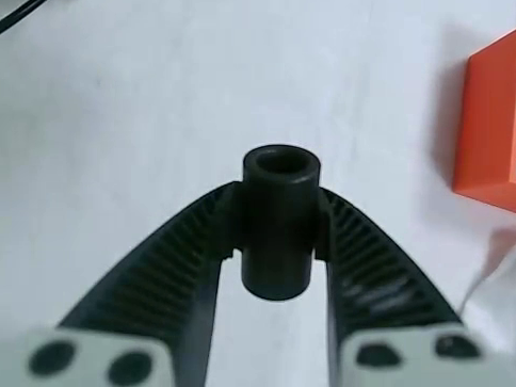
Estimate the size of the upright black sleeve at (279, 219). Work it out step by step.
True size ≈ 4.2 cm
Edge pixels: (276, 300), (283, 145)
Size in pixels = √((283 - 276)² + (300 - 145)²) = 155 px
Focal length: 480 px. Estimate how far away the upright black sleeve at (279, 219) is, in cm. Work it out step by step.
Depth = focal length × true size / size in pixels = 480 × 4.2 / 155 = 13.0 cm
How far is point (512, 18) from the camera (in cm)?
35.3
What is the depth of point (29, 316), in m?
0.222
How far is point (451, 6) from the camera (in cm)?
33.9
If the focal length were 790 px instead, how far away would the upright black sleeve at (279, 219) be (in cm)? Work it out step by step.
Depth = focal length × true size / size in pixels = 790 × 4.2 / 155 = 21.4 cm
